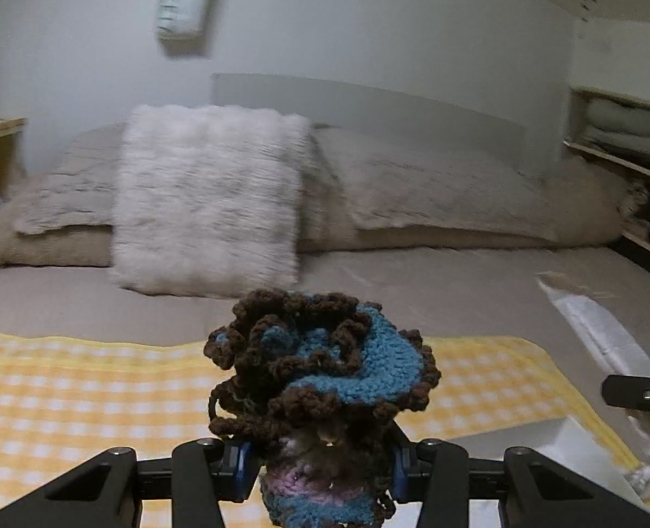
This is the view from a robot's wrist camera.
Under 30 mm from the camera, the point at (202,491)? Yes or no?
No.
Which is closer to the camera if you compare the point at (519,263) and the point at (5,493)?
The point at (5,493).
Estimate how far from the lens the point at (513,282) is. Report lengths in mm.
~890 mm.
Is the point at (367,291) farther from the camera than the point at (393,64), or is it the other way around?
The point at (393,64).
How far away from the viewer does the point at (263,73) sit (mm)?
~1073 mm.
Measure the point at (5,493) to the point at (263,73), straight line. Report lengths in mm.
~1130 mm.
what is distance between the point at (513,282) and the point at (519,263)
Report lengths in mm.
~155 mm.
